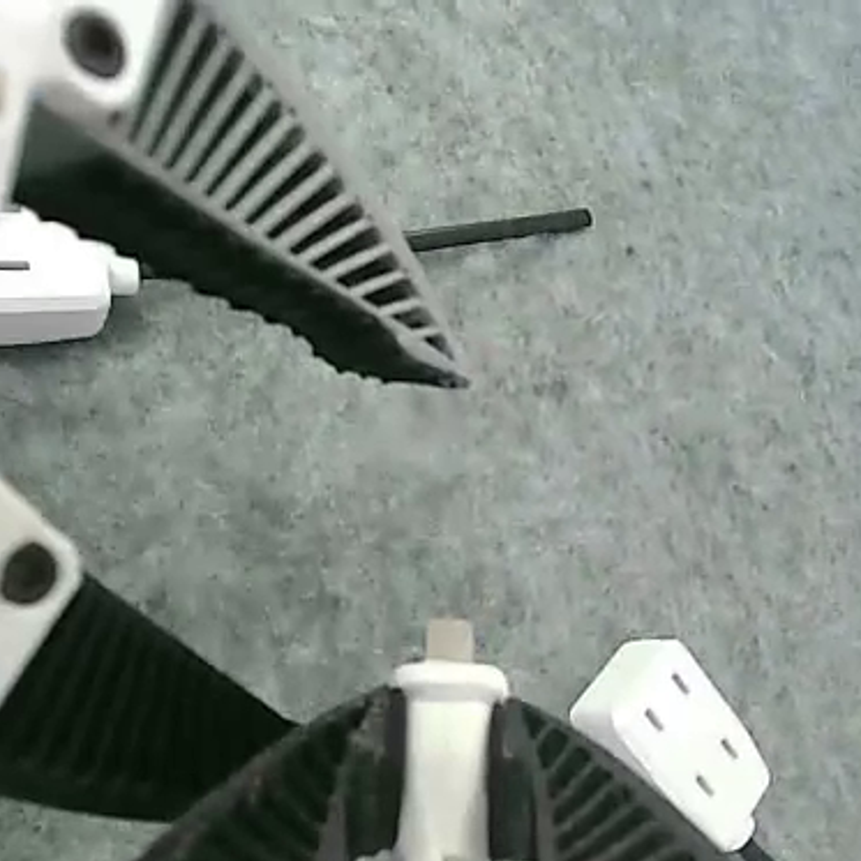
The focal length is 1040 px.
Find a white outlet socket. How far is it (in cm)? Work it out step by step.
Pixel: (679, 737)
Opposite edges: (605, 667), (762, 796)
Size in pixels = sqrt((762 - 605)^2 + (796 - 667)^2) = 203 px
Physical size ≈ 5.1 cm
Distance = focal length * physical size / size in pixels = 1040 * 5.1 / 203 = 26.1 cm
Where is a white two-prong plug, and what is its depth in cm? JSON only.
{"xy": [446, 795], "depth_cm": 11.7}
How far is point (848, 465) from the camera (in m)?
0.328
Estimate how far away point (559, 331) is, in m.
0.287
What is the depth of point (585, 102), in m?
0.310
